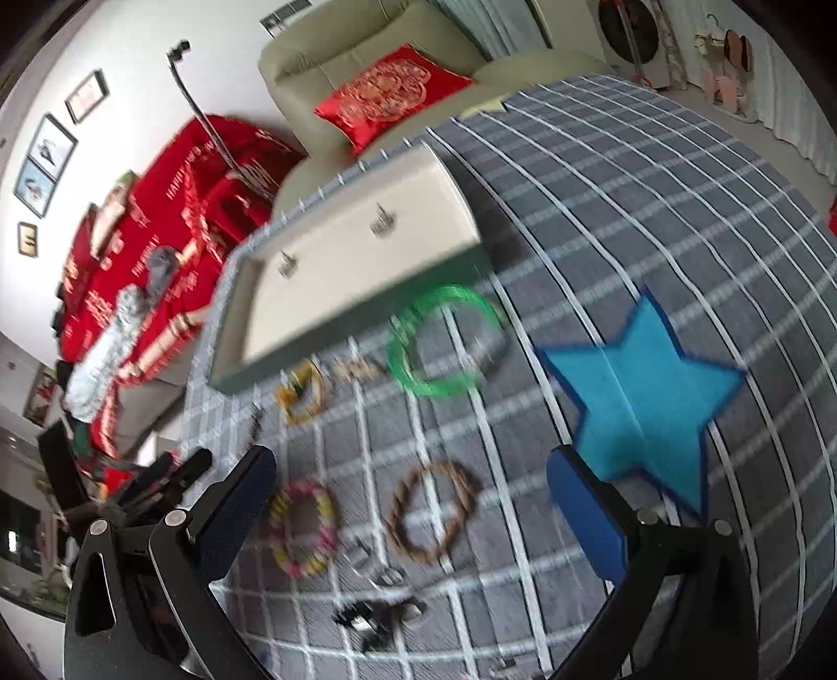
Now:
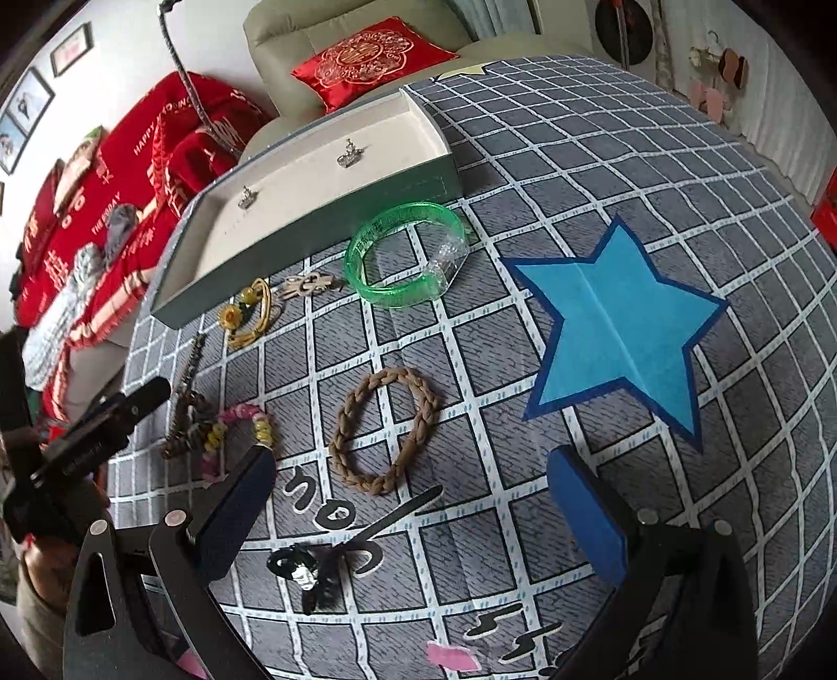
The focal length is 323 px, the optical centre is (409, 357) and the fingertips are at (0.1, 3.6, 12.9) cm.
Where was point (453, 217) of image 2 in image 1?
[487, 305]
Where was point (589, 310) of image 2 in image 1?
[613, 400]
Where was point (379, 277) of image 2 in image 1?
[421, 365]
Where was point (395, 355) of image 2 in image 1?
[439, 449]
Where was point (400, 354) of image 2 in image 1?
[443, 448]
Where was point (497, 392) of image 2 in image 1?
[525, 479]
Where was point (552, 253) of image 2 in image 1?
[580, 338]
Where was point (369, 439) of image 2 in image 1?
[418, 520]
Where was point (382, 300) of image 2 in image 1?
[425, 393]
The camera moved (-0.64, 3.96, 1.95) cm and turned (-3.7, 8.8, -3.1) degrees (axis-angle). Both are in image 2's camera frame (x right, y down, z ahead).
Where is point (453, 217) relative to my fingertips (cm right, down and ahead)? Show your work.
Match in image 1: (487, 305)
Lens distortion: too large to triangulate
Depth by eye ≈ 17.2 cm
Right of the camera ≈ 2.5 cm
Down from the camera ≈ -8.1 cm
Offset = (right, down, depth) - fingertips = (2.5, -8.1, 17.2) - (0.1, 3.6, 12.9) = (2.4, -11.7, 4.3) cm
Is that point where the fingertips would close? no
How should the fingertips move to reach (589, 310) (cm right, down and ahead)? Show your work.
Match in image 1: (613, 400)
Lens distortion: too large to triangulate
Depth by eye ≈ 13.8 cm
Right of the camera ≈ 8.7 cm
Down from the camera ≈ -2.3 cm
Offset = (right, down, depth) - fingertips = (8.7, -2.3, 13.8) - (0.1, 3.6, 12.9) = (8.6, -5.9, 0.9) cm
Is that point where the fingertips would close? no
